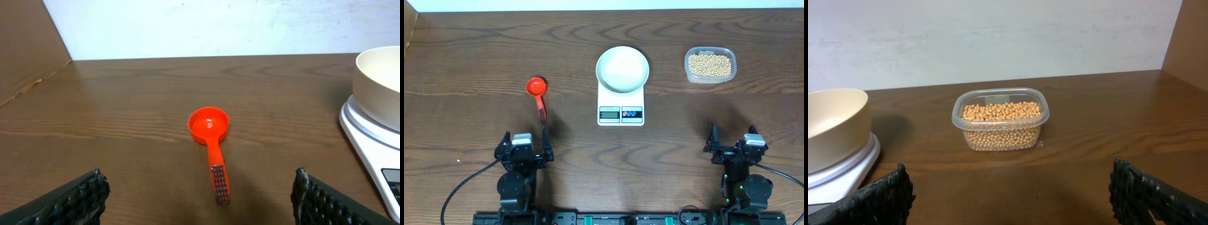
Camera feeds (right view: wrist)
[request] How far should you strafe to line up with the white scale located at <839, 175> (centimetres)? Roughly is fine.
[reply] 24 cm to the left
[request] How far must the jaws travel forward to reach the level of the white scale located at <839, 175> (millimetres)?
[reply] 150 mm
